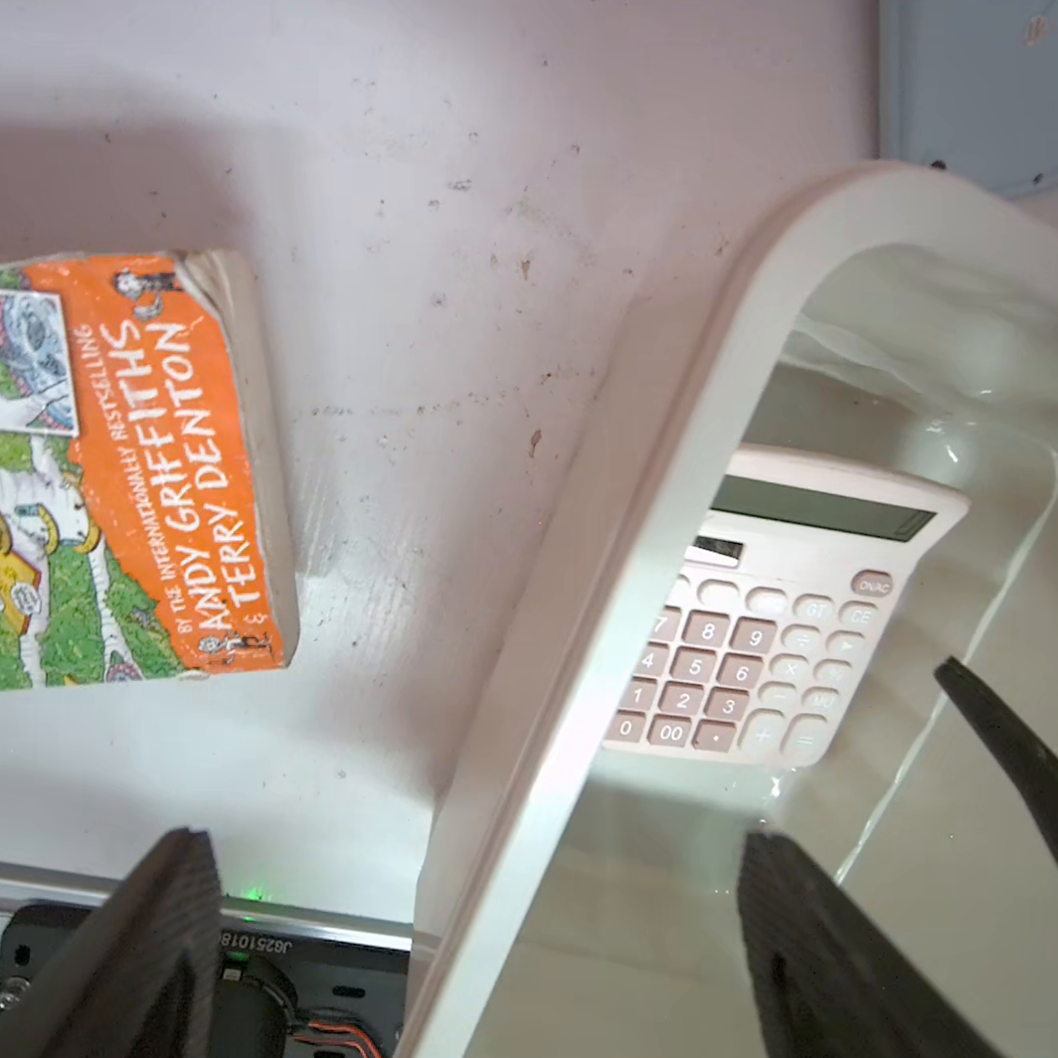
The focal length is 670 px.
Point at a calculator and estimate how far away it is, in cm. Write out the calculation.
Position in the image: (811, 545)
Endpoints: (714, 760), (859, 463)
Apparent span = √((859 − 714)² + (760 − 463)²) = 331 px
Actual span ≈ 13.8 cm
Distance from the camera = focal length × actual span / apparent span = 670 × 13.8 / 331 = 27.9 cm
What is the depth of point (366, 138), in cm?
23.0
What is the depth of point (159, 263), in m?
0.174
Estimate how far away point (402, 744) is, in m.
0.300
